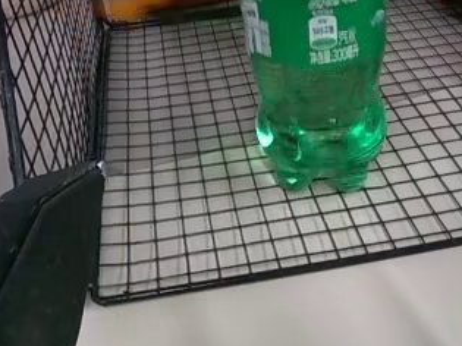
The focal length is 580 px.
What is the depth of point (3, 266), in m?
0.067
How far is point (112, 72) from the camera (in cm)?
38.8
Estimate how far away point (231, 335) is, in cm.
21.9
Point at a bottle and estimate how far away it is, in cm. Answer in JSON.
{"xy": [316, 79], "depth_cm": 23.5}
